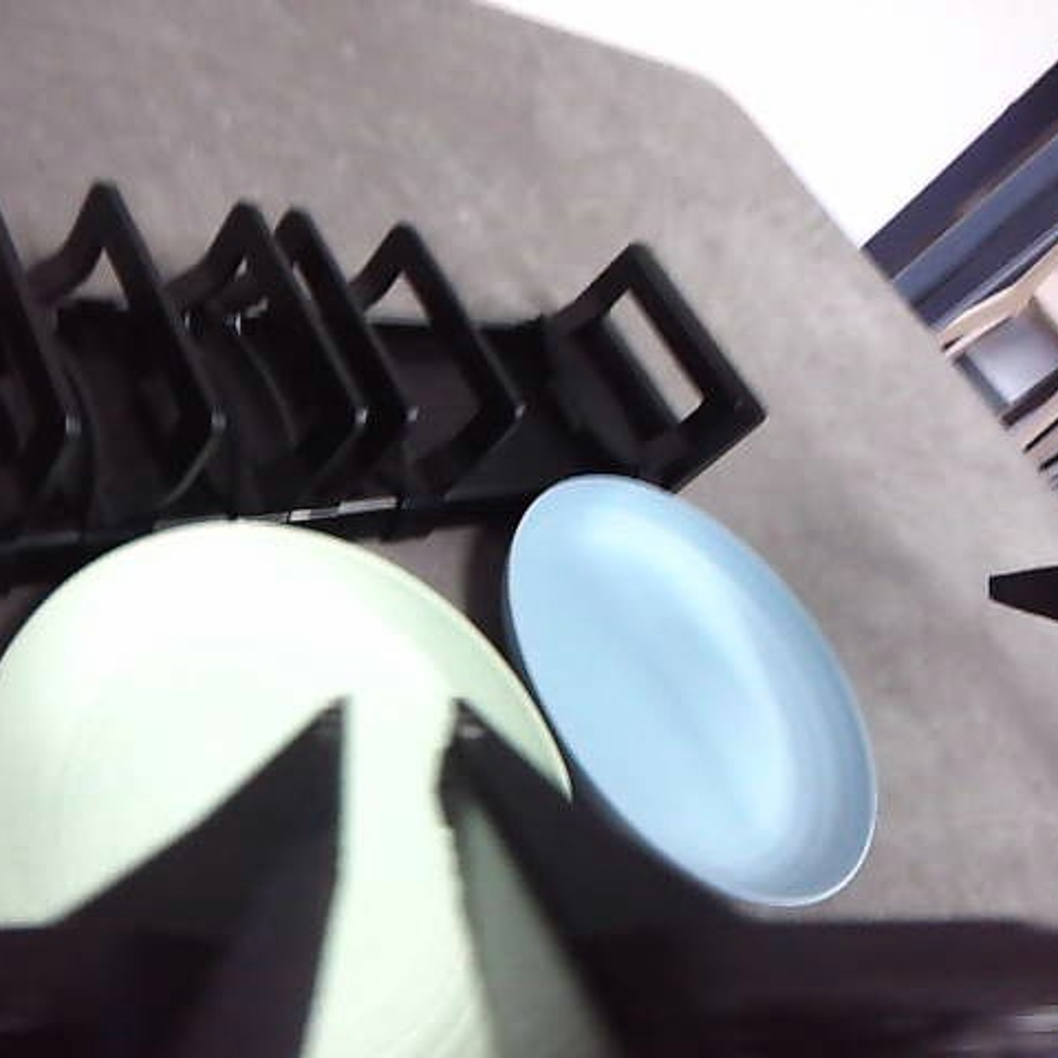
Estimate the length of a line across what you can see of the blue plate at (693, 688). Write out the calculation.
Actual size ≈ 19.9 cm
Edges: (536, 503), (849, 878)
Size in pixels = √((849 - 536)² + (878 - 503)²) = 488 px
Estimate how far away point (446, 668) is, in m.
0.373
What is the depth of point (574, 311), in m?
0.537
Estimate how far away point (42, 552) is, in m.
0.311
